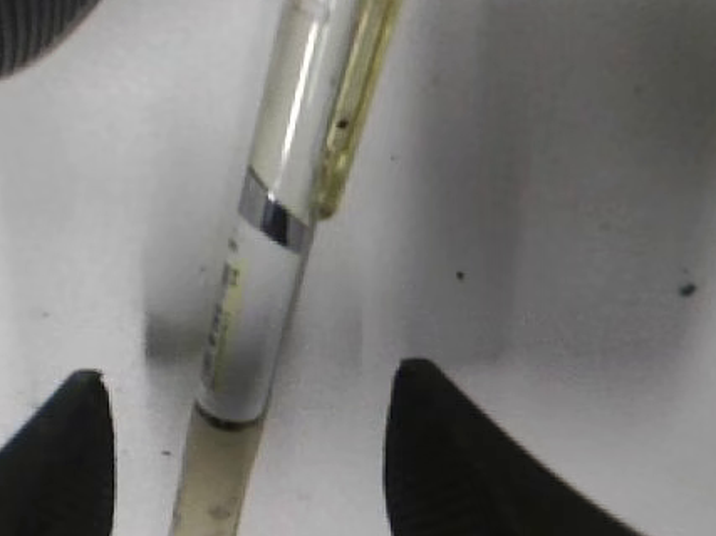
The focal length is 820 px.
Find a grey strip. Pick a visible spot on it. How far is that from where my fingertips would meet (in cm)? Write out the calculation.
Where the fingertips would meet: at (250, 426), depth: about 12.1 cm
Grey strip: at (260, 208), depth: about 12.5 cm
Ahead = object depth - fingertip depth = 12.5 - 12.1 = 0.4 cm
Right of the fingertips: about 0.2 cm
Down from the fingertips: about -3.2 cm
Total distance = sqrt(ahead^2 + right^2 + down^2) = sqrt(0.4^2 + 0.2^2 + (-3.2)^2) = 3.2 cm
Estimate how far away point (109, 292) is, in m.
0.138
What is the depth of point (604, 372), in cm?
13.9
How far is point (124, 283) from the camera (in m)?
0.138
